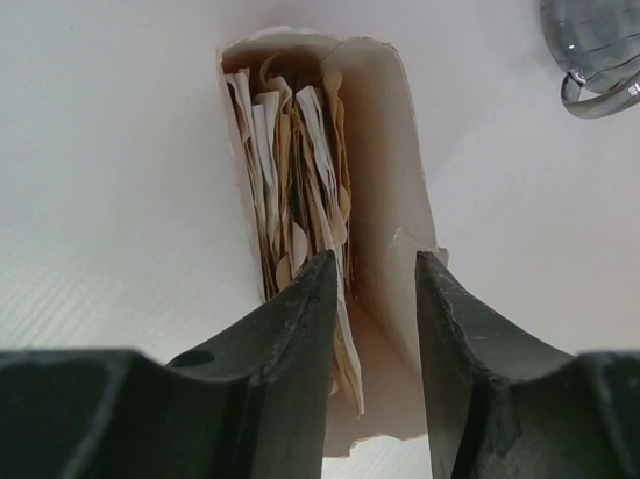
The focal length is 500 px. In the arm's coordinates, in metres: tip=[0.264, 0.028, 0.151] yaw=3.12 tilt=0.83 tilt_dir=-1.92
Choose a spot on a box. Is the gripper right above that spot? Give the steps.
Box: at (393, 231)
Spot straight below the gripper: (346, 242)
Gap right in the picture ≈ 0.018 m
Gap up in the picture ≈ 0.002 m
Picture right, in the arm's axes = (cos(yaw), sin(yaw)) = (cos(3.12), sin(3.12)) = (-1.000, 0.022)
Picture up, in the arm's axes = (-sin(yaw), cos(yaw)) = (-0.022, -1.000)
Move = gap right × picture right + gap up × picture up = 0.018 × (-1.000, 0.022) + 0.002 × (-0.022, -1.000) = (-0.018, -0.002) m
New position = tip + move = (0.264, 0.028) + (-0.018, -0.002) = (0.246, 0.026) m
Distance to move = √((-0.018)² + (-0.002)²) = 0.018 m
Lined up (within 0.02 m)? 0.018 < 0.02, so yes
